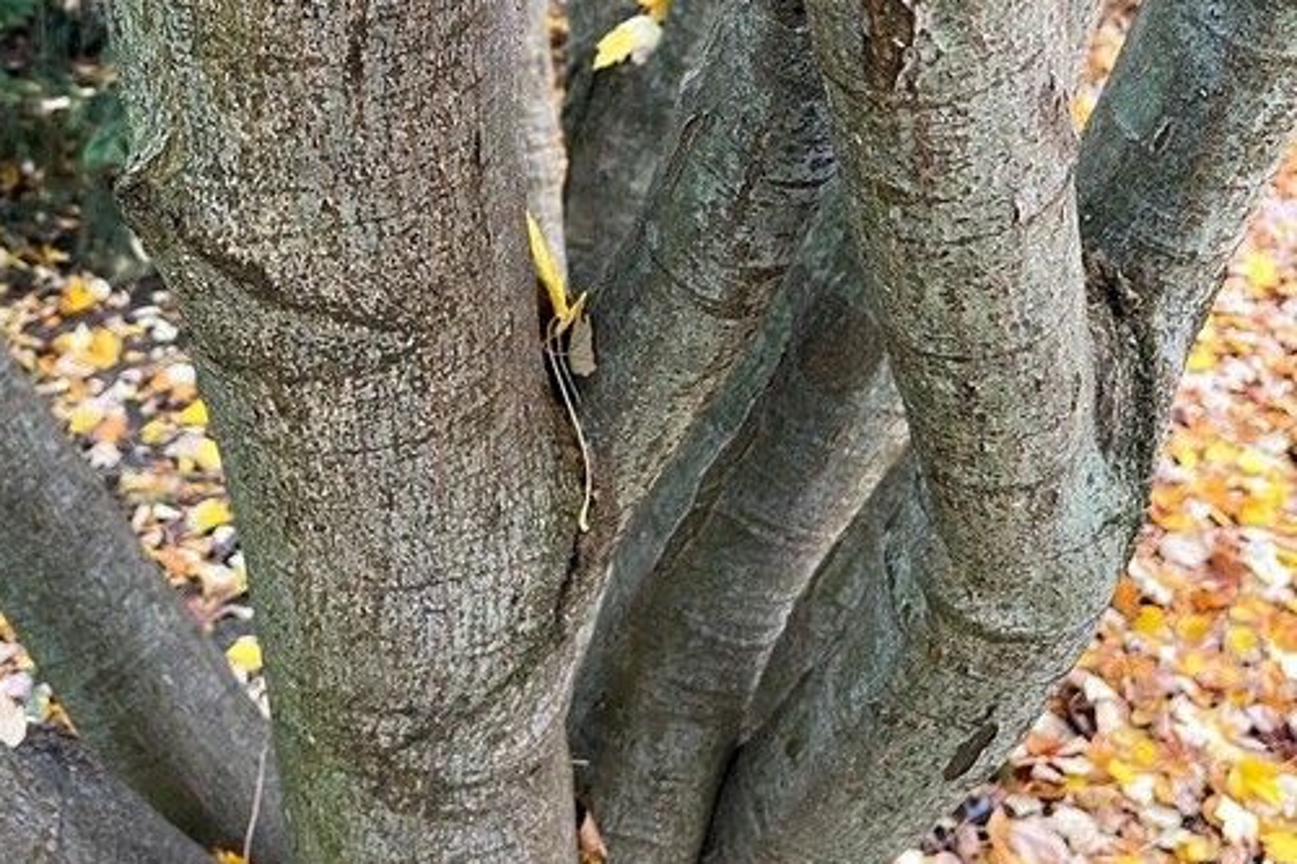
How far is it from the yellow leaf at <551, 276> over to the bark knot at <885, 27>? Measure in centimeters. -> Measured point to point, the yellow leaf at <551, 276> and the bark knot at <885, 27> are 27.6 centimetres apart.
